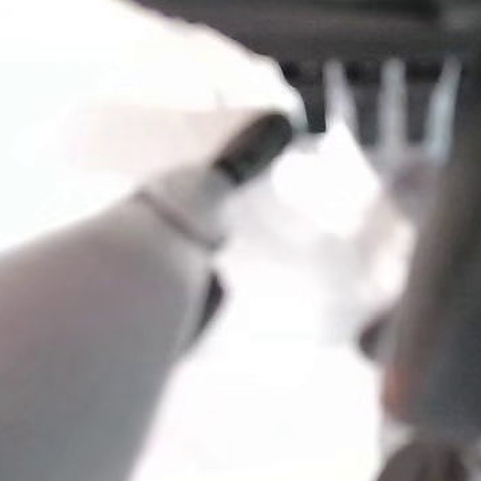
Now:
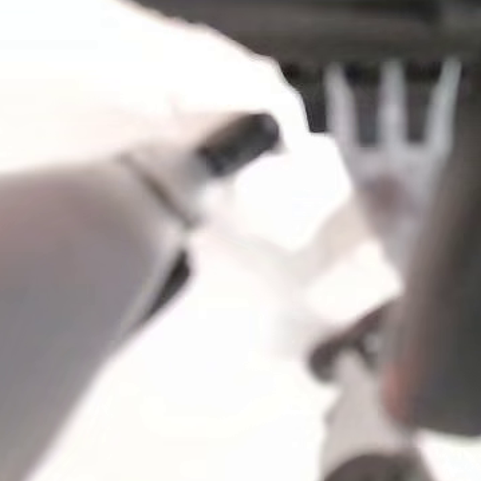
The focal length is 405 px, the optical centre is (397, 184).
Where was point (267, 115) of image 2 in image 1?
[279, 116]
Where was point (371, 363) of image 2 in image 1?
hidden
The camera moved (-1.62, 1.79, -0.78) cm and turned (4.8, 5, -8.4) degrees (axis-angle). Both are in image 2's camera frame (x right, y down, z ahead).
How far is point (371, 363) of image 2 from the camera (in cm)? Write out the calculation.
Same point in image 1: hidden, so can't triangulate
Depth by eye ≈ 49.5 cm
